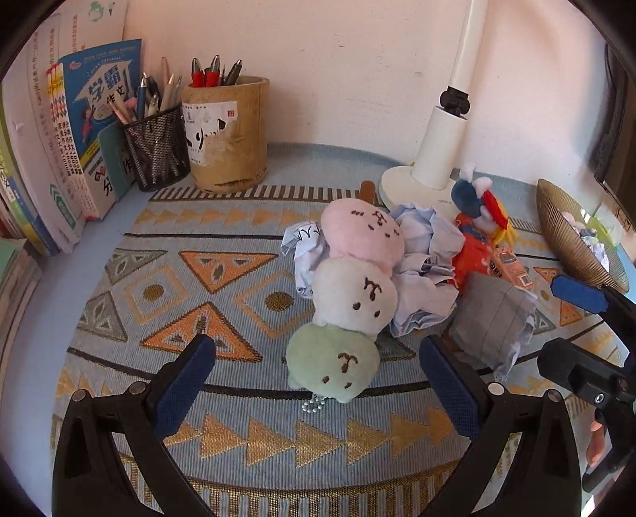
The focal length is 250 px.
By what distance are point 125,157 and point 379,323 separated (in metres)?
0.346

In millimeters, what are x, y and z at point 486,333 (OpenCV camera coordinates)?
(112, 43, 129)

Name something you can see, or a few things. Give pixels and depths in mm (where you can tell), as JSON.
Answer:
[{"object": "bamboo pen holder", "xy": [226, 135], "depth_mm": 200}, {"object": "grey crumpled paper", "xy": [489, 322], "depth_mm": 130}, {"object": "ribbed basket", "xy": [568, 235]}, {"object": "mesh pen cup", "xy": [157, 151]}, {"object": "small orange box", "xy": [512, 266], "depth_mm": 193}, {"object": "red plush toy", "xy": [472, 247], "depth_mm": 185}]

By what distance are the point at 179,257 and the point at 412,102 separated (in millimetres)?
335

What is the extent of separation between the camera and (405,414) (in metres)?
0.123

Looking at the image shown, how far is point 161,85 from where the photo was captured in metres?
0.204

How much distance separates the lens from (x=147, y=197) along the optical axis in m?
0.239

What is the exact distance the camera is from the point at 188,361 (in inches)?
3.18

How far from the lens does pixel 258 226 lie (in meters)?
0.219

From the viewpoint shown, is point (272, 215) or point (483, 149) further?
point (483, 149)

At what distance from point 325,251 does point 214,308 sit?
8.6 cm

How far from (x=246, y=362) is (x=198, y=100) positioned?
22.4 centimetres

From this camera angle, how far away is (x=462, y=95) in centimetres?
18.9

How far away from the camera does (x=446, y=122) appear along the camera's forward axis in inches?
8.30

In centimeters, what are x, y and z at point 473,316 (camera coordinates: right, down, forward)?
(10.8, 3.4, 14.2)

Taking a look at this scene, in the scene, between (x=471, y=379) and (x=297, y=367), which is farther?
(x=297, y=367)

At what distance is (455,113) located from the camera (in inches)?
8.14

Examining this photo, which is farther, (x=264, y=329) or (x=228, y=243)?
(x=228, y=243)
